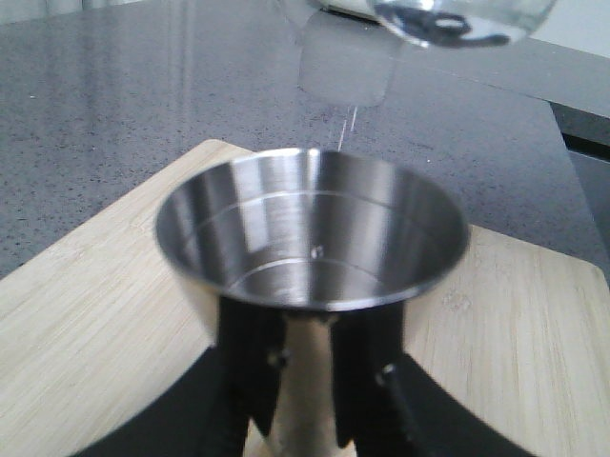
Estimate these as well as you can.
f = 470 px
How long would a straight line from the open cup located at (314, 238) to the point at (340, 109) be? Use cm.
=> 41 cm
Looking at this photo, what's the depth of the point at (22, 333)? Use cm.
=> 18 cm
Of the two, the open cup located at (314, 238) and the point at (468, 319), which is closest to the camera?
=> the open cup located at (314, 238)
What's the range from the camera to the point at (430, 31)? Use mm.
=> 124 mm
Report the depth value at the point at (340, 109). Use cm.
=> 51 cm
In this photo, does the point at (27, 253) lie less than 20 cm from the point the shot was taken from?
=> no
